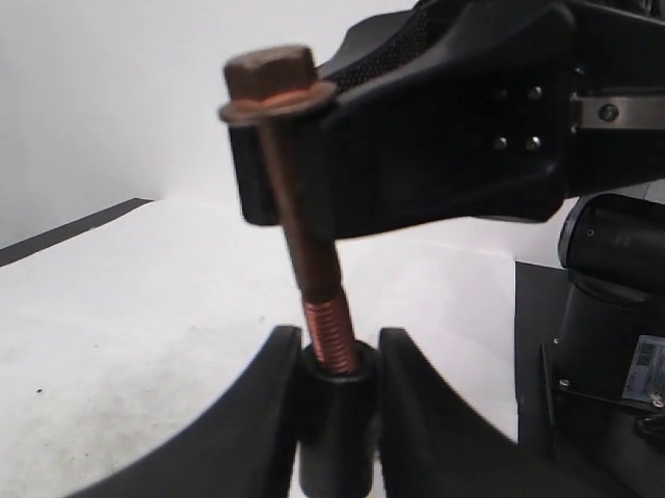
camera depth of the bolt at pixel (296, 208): 0.093 m
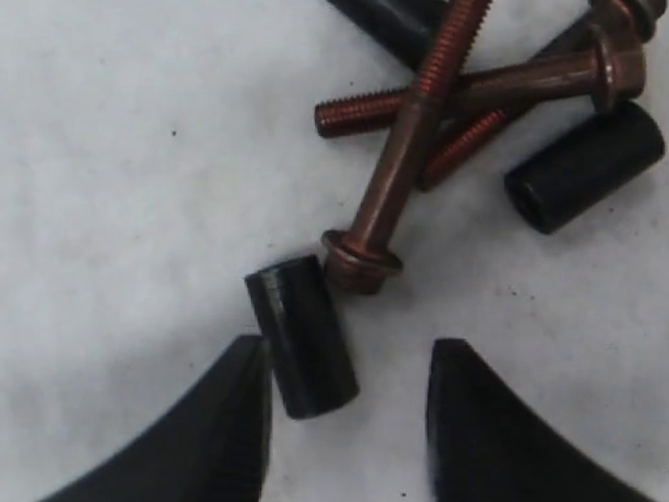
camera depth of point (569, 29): 0.153 m
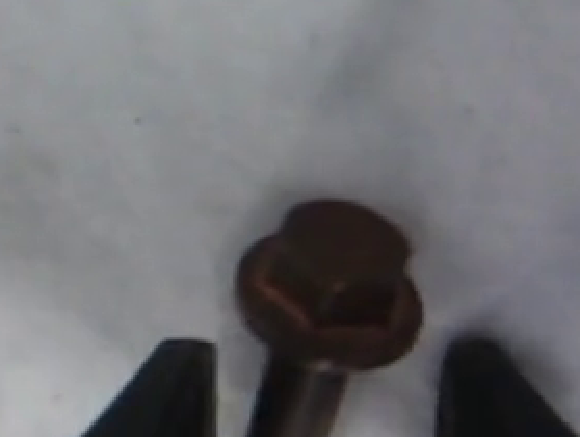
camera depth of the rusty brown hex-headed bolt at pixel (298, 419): 0.114 m
